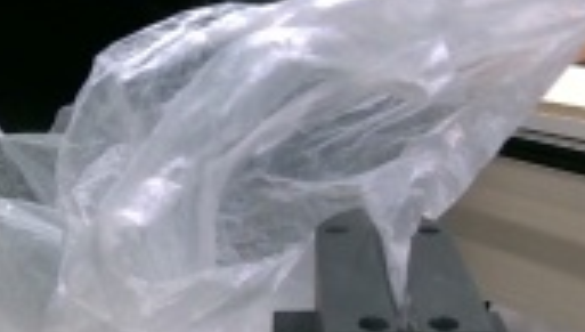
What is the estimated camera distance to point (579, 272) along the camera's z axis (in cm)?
158.3

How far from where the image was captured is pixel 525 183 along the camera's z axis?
1.647 meters

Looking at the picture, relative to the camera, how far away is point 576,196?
61.54 inches

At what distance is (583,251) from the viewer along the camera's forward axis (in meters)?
1.567

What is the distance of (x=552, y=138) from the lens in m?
1.308

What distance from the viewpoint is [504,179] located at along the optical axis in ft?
5.527
